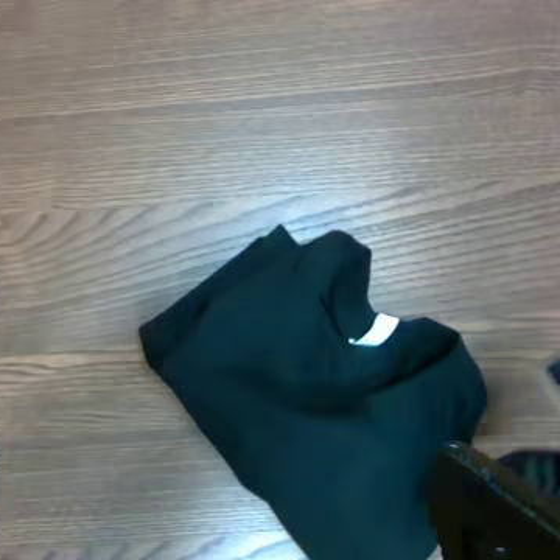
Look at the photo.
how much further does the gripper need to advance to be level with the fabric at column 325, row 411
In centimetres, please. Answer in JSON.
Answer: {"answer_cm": 24.7}
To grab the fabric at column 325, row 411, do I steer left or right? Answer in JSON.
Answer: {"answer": "right"}
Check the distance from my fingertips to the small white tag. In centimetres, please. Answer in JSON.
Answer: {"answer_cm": 36.5}
